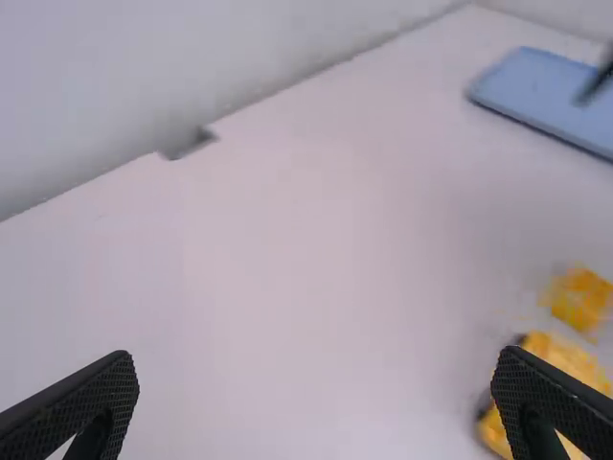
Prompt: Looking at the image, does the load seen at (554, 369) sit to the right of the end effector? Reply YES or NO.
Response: YES

